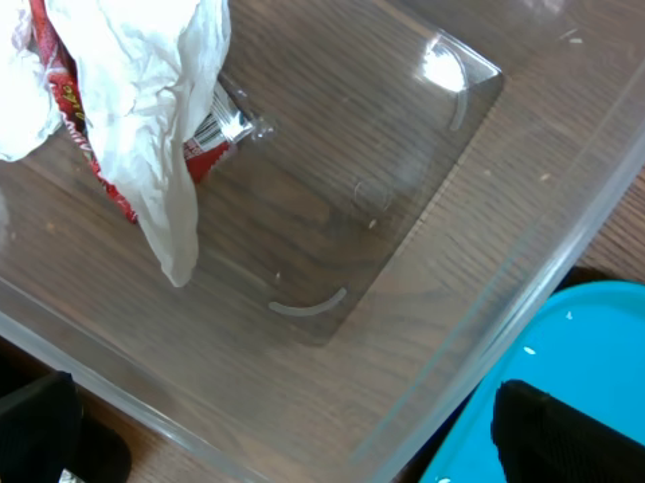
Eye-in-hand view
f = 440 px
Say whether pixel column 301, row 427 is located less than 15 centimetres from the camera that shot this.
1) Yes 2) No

2)

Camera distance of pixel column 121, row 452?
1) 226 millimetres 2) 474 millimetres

1)

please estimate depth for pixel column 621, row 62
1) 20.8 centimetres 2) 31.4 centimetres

1)

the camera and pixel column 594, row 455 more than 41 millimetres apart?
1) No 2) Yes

2)

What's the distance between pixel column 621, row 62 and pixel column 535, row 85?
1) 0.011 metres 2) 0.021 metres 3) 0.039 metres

3)

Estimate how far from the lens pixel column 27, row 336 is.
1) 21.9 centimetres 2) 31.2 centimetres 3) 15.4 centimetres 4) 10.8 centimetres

1)

